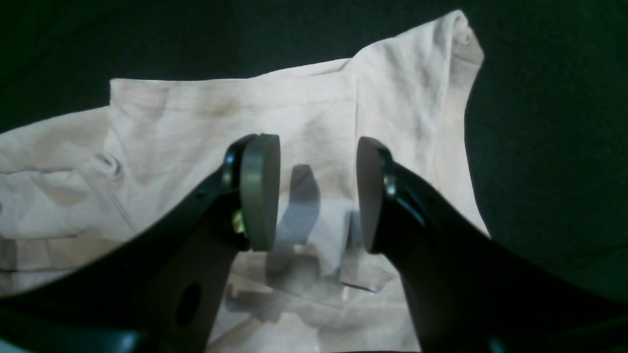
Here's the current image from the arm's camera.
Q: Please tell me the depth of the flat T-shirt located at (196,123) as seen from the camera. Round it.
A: 18 cm
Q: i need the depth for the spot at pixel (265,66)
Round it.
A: 18 cm
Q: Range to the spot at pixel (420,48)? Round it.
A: 17 cm
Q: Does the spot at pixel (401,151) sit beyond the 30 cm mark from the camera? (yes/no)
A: no
